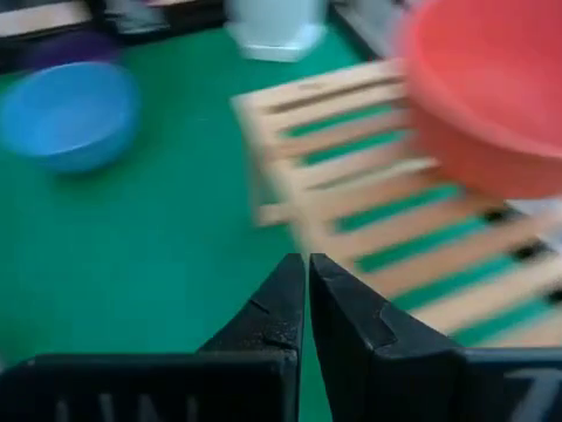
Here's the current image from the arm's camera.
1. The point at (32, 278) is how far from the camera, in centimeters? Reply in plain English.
The estimated depth of the point at (32, 278) from the camera is 38.8 centimeters.
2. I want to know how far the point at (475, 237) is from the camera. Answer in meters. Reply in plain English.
Looking through the camera, the point at (475, 237) is about 0.214 meters away.
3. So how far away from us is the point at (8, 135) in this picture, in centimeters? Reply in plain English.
The camera is separated from the point at (8, 135) by 43.4 centimeters.
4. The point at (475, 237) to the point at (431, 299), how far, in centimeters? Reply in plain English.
Between the point at (475, 237) and the point at (431, 299), the distance is 17.5 centimeters.
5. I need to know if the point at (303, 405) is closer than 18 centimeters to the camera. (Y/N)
N.
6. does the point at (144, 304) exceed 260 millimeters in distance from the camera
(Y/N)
Y.
